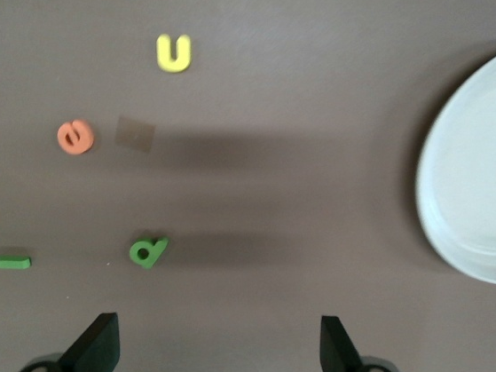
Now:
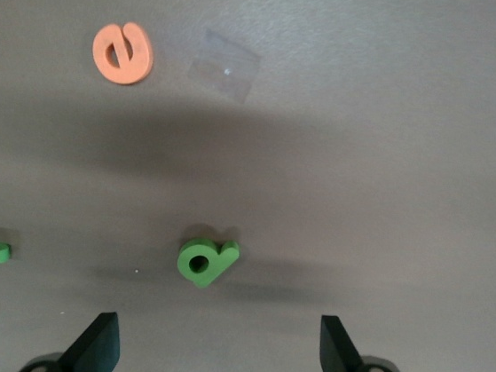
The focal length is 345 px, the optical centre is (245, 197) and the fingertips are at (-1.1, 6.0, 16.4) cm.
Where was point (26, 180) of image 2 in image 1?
[32, 216]
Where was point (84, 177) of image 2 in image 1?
[65, 209]
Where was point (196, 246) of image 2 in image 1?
[138, 242]
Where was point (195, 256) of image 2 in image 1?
[139, 248]
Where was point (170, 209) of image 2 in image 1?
[120, 222]
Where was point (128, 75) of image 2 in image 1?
[79, 148]
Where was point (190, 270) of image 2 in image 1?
[138, 258]
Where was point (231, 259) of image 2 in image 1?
[162, 248]
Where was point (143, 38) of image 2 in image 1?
[84, 127]
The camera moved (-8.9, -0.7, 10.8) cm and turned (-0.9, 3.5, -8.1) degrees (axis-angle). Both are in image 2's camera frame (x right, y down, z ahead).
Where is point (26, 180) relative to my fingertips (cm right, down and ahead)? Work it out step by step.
In image 1: (32, 216)
Lens distortion: small, but the shift is too small to rely on once the turn is undone
Depth by eye ≈ 17.9 cm
Right of the camera = (x - centre x) * depth / focal length = (26 - 245) * 17.9 / 345 = -11.4 cm
Down from the camera = (y - centre y) * depth / focal length = (180 - 197) * 17.9 / 345 = -0.9 cm
From the fingertips = (right, down, depth) - fingertips = (-11.4, -0.9, 17.9) - (-1.1, 6.0, 16.4) = (-10.3, -6.9, 1.5) cm
Between the fingers? no
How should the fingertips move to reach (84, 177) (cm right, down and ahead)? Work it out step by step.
In image 1: (65, 209)
Lens distortion: small
With the camera's turn undone = (65, 209) rotated by (0.9, -3.5, 8.1) degrees = (38, 176)
Parallax in x = 38 - 84 = -46 px
Pixels from centre = 38 - 245 = -207 px
Depth = (focal length * move right - pixels from centre * move ahead) / parallax = (345 * (-8.9) - (-207) * 10.8) / (-46) = (-3070.5 - (-2235.6)) / (-46) = -834.9 / (-46) = 18.1 cm
Right of the camera = (x - centre x) * depth / focal length = (84 - 245) * 18.1 / 345 = -8.4 cm
Down from the camera = (y - centre y) * depth / focal length = (177 - 197) * 18.1 / 345 = -1.0 cm
From the fingertips = (right, down, depth) - fingertips = (-8.4, -1.0, 18.1) - (-1.1, 6.0, 16.4) = (-7.3, -7.0, 1.7) cm
Between the fingers? no
